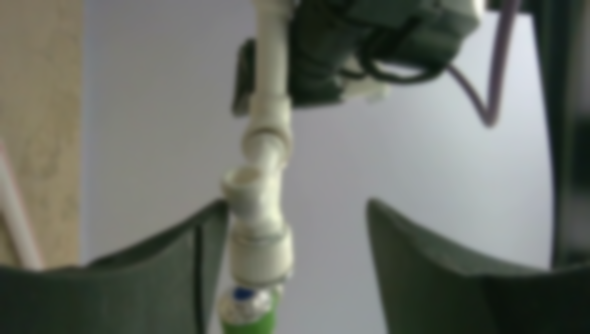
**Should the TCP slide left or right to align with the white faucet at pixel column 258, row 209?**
left

